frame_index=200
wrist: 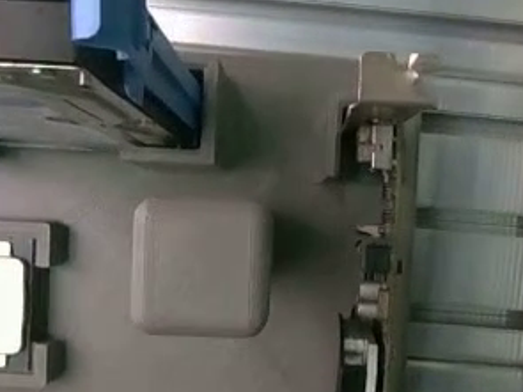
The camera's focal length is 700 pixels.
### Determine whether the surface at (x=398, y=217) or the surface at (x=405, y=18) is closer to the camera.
surface at (x=398, y=217)

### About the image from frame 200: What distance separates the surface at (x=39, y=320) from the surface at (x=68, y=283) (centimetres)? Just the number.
1.8

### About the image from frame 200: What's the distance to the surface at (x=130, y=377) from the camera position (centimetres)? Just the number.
28.7

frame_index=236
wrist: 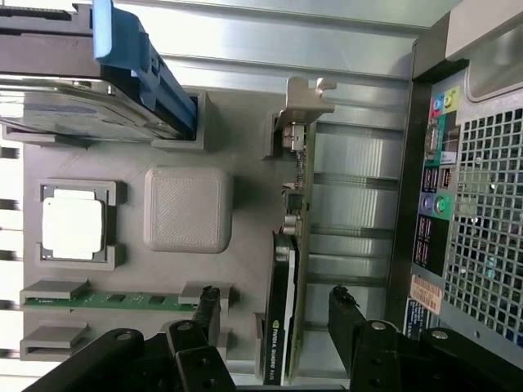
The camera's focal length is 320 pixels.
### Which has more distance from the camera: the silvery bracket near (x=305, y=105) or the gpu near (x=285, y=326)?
gpu

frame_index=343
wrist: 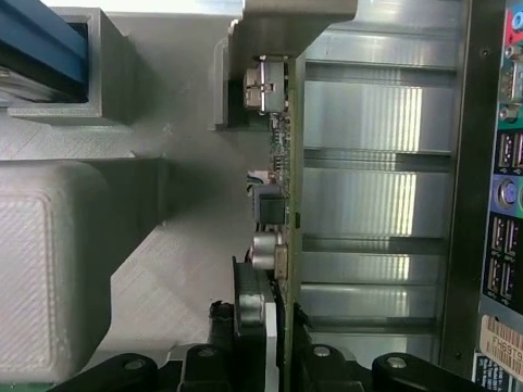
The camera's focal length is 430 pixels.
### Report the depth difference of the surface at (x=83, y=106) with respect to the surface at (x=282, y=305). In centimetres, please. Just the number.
2.2

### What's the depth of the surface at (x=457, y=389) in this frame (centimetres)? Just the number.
9.4

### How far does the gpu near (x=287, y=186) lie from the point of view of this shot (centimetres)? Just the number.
12.2

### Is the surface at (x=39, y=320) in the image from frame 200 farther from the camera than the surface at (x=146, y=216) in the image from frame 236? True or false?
true

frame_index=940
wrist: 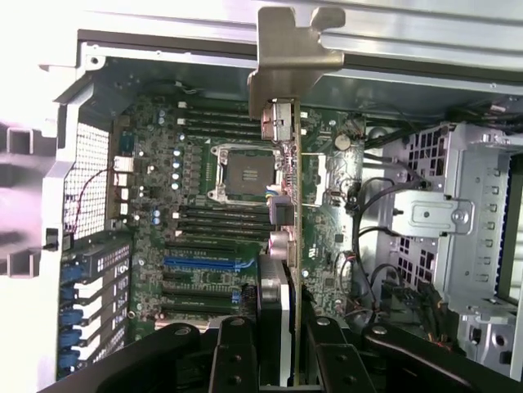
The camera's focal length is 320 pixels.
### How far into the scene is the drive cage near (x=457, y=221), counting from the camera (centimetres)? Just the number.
33.7

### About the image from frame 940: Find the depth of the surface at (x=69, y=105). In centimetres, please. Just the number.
26.6

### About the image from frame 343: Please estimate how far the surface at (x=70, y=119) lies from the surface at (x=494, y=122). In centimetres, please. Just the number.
17.4

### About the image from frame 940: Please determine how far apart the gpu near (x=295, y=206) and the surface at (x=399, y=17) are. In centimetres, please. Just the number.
41.0

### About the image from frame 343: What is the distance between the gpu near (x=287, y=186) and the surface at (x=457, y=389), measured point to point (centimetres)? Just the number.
6.3

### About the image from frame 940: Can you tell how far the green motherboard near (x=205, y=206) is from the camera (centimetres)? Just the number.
40.6

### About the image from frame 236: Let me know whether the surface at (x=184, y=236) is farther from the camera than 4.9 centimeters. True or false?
true

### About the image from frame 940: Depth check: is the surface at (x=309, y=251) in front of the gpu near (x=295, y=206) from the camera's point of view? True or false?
false

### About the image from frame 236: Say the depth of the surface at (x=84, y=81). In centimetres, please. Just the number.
9.5

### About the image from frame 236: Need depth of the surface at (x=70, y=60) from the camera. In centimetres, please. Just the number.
9.2

